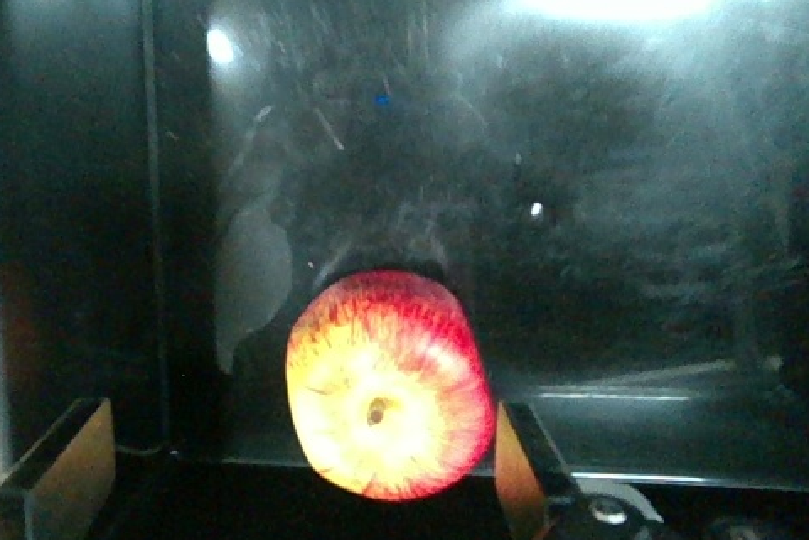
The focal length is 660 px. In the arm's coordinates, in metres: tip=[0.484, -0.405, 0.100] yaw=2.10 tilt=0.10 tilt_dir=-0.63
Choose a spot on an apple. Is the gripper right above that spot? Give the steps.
Apple: pixel (390, 387)
Going straight down, the gripper lands at: (322, 377)
Offset right in the image ≈ 0.021 m
Offset up in the image ≈ -0.002 m
Image right, in the arm's axes = (cos(yaw), sin(yaw)) = (cos(2.10), sin(2.10)) = (-0.505, 0.863)
Image up, in the arm's axes = (-sin(yaw), cos(yaw)) = (-0.863, -0.505)
Move = offset right × image right + offset up × image up = 0.021 × (-0.505, 0.863) + (-0.002) × (-0.863, -0.505) = (-0.009, 0.019) m
Target = tip + move = (0.484, -0.405) + (-0.009, 0.019) = (0.475, -0.386) m
Length of the move = √((-0.009)² + 0.019²) = 0.021 m
Lined up (within 0.02 m)? 0.021 ≥ 0.02, so no
